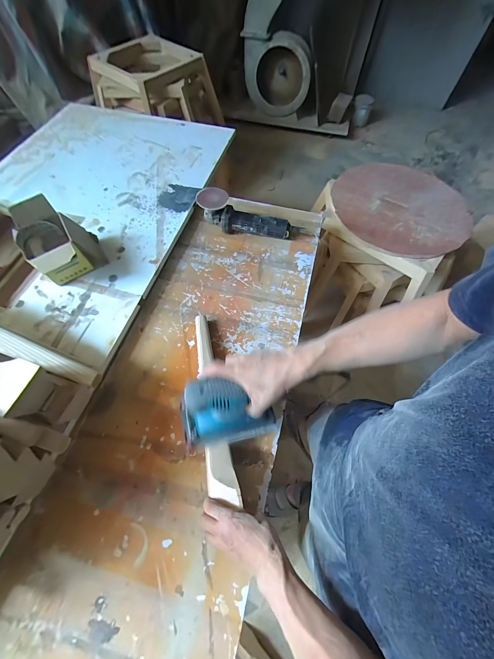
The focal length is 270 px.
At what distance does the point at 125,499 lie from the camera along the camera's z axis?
0.551m

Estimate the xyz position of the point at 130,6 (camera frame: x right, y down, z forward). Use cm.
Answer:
(-70.7, -195.9, 166.2)

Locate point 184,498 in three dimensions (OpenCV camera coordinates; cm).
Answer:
(-12.7, 34.0, 55.3)

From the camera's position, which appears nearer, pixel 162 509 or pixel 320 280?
pixel 162 509

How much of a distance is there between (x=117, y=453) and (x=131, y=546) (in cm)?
17.2

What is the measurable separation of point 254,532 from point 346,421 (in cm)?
24.5

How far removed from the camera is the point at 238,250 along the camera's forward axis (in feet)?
2.853

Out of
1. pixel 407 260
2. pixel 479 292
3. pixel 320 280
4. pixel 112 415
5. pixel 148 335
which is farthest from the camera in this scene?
pixel 320 280

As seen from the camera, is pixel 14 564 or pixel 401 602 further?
pixel 14 564

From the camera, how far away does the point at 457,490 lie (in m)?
0.198

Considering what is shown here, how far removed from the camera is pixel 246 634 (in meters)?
0.958

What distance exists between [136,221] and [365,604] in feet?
3.230

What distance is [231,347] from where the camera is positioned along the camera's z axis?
0.714 meters

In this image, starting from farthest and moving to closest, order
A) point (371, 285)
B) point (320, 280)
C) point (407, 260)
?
point (320, 280) > point (371, 285) > point (407, 260)

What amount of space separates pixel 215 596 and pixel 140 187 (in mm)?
1112

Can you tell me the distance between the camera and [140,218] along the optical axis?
879mm

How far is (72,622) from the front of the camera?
46.7cm

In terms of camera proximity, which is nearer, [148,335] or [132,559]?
[132,559]

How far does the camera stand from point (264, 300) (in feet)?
2.574

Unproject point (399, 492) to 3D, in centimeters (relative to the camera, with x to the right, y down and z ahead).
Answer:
(13.5, 14.5, 24.3)

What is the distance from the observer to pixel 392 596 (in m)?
0.236

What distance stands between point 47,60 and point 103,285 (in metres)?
2.031

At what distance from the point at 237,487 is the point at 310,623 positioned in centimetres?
19.9
